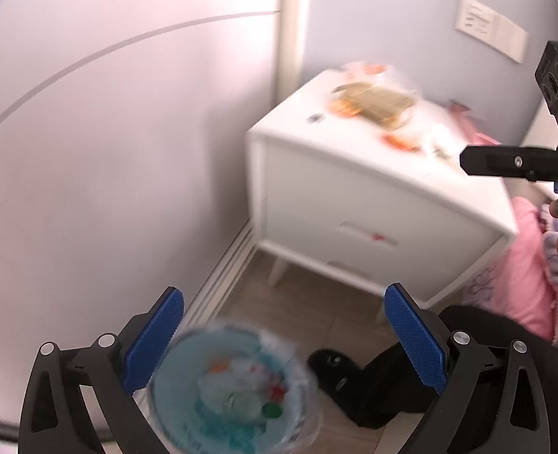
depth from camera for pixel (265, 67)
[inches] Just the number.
18.9

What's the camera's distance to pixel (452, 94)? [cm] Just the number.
36.3

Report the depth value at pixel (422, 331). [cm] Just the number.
6.9

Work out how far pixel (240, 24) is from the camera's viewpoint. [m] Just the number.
0.347

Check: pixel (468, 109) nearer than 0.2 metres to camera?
No

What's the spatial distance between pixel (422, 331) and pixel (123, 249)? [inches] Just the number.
15.6

